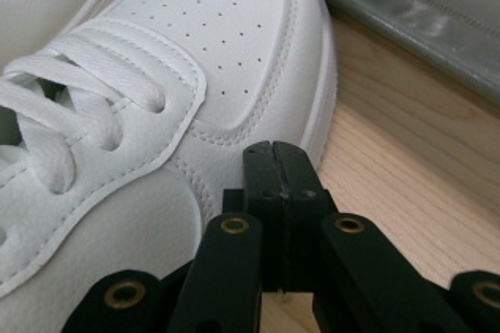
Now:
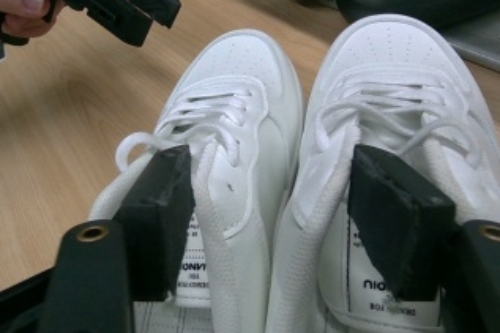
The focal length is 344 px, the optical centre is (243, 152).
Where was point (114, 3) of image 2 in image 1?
out of view
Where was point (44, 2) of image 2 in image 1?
out of view
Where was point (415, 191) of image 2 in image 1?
on the gripper
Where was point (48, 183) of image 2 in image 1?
out of view
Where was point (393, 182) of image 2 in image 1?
on the gripper
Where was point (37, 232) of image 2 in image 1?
out of view
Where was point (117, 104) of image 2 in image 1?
out of view
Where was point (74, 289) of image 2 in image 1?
on the gripper
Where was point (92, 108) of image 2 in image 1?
out of view
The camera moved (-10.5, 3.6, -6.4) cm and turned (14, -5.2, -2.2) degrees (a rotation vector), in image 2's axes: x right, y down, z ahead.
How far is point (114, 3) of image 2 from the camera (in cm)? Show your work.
In image 1: out of view, so can't triangulate
Estimated depth ~ 21.8 cm
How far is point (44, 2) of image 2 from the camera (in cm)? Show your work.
In image 1: out of view, so can't triangulate
Estimated depth ~ 22.9 cm
